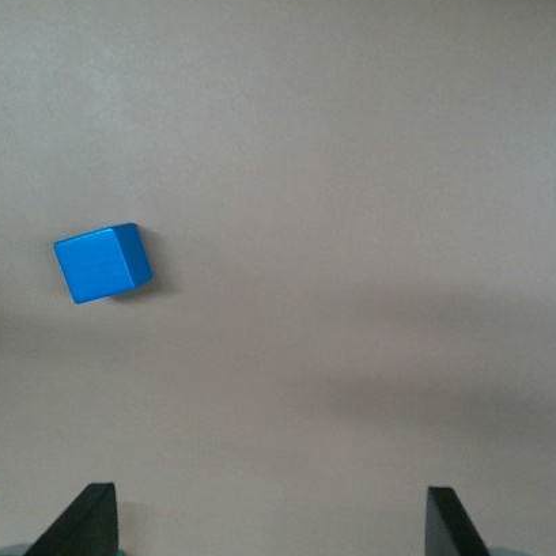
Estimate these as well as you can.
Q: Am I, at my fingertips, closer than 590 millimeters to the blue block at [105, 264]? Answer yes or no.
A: yes
